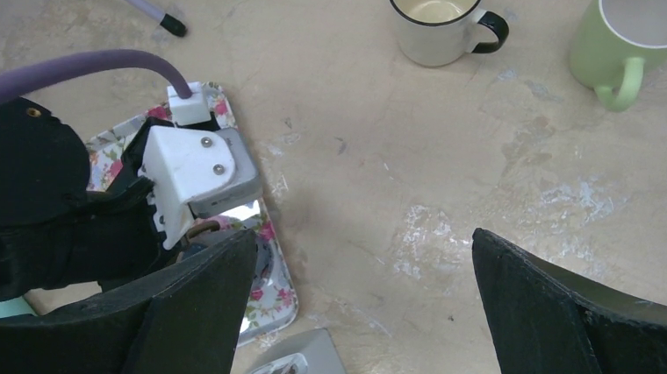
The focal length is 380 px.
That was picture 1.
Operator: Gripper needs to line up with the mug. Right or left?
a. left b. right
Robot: b
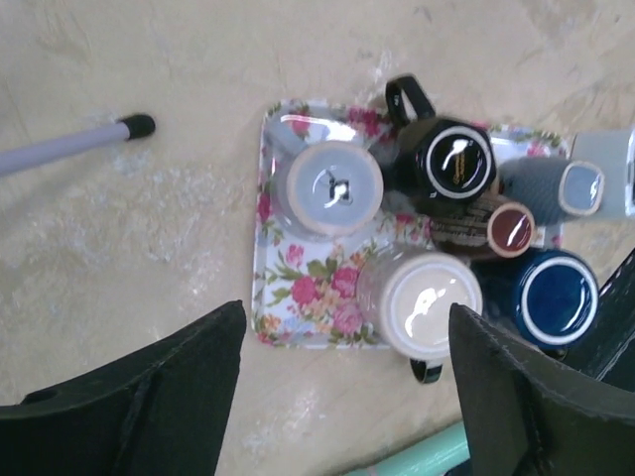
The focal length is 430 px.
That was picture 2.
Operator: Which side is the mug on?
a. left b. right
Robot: b
